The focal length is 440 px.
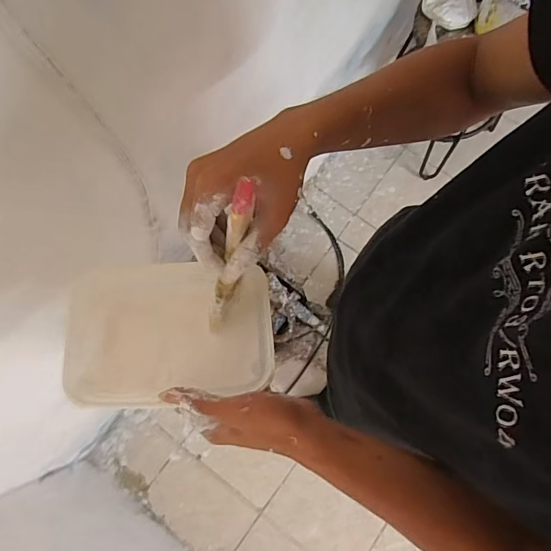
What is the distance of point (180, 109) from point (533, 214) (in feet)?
1.676

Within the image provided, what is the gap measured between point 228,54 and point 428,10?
71.9cm

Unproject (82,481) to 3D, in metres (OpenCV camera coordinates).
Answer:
(-0.510, 0.544, 1.165)

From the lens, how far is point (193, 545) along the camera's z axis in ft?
3.994

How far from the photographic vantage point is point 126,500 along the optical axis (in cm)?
122.6

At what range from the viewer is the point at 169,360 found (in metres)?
0.416

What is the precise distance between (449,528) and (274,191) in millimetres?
287

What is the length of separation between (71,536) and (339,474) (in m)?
0.887

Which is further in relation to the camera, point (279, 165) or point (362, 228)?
point (362, 228)

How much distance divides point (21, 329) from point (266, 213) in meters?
0.507

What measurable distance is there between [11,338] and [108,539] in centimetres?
66.6

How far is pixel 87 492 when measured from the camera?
1.143 metres

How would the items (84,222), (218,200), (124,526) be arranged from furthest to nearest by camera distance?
1. (124,526)
2. (84,222)
3. (218,200)

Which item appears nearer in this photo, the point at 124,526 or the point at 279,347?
the point at 124,526

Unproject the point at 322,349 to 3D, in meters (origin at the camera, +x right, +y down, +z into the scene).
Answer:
(0.145, 0.226, 1.343)

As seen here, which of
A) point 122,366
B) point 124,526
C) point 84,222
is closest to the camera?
point 122,366

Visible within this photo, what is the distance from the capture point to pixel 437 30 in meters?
1.074

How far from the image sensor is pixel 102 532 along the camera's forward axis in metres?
1.049

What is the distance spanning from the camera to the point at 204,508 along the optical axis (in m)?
1.255

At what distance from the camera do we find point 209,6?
54.2 centimetres

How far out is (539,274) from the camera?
255mm

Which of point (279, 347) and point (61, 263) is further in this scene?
point (279, 347)

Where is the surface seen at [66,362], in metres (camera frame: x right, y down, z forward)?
(-0.176, 0.074, 0.370)
